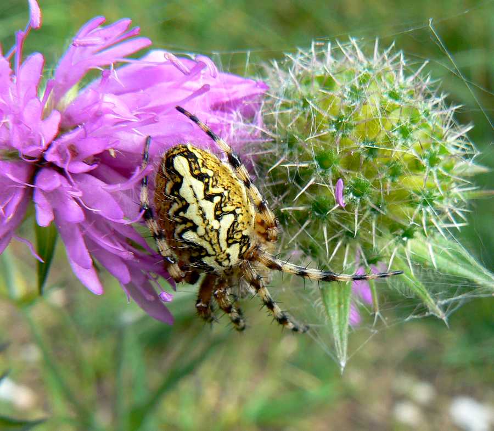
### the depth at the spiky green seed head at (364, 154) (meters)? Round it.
Roughly 0.06m

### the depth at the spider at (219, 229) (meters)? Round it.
Roughly 0.06m

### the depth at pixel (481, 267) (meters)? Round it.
Roughly 0.06m

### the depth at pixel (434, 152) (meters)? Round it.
Roughly 0.06m

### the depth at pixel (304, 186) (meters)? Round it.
Roughly 0.06m

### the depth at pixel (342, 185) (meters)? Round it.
Roughly 0.06m

